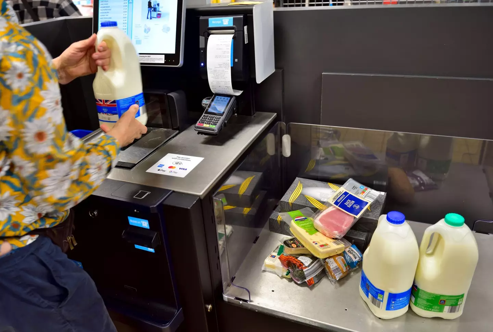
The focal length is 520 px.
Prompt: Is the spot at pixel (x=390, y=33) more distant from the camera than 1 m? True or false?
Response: true

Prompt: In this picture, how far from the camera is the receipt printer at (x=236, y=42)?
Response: approx. 1404 mm

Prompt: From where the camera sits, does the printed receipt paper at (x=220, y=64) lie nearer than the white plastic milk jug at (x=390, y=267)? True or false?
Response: false

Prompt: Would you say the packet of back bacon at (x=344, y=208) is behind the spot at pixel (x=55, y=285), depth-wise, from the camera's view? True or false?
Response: true

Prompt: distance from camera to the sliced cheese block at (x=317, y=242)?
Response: approx. 1376 mm

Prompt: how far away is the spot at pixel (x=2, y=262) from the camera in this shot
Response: approx. 1006 mm

